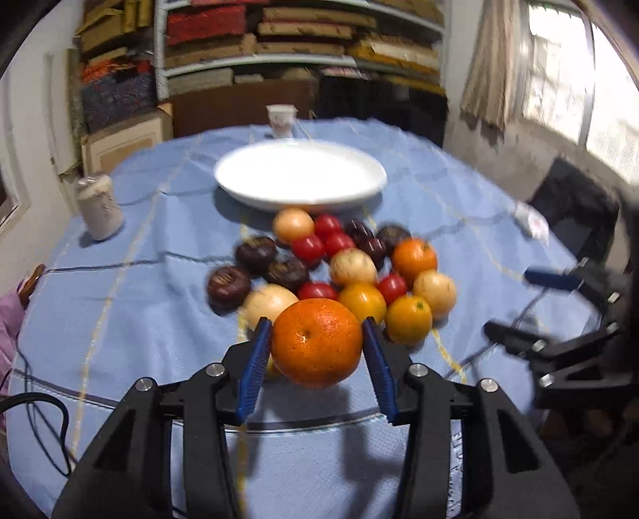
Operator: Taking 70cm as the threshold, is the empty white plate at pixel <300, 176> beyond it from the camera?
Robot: no
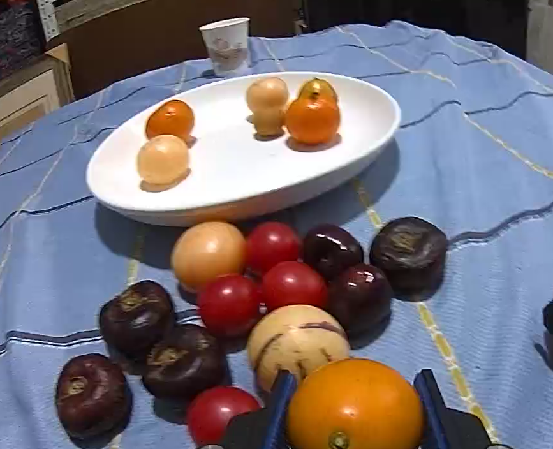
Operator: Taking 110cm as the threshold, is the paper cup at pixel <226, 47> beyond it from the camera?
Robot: no
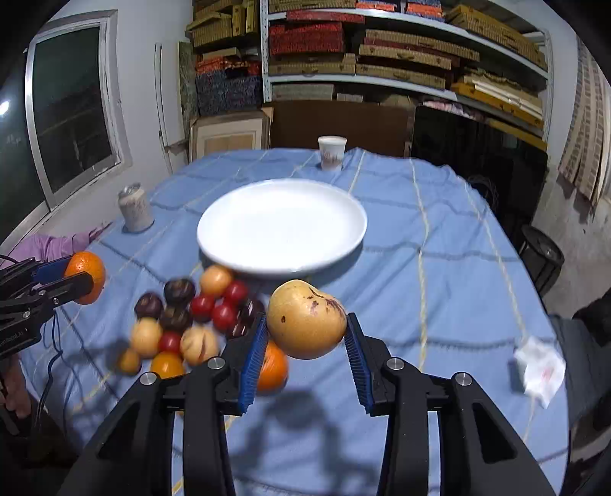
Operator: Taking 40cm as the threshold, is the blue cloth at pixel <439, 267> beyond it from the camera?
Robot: no
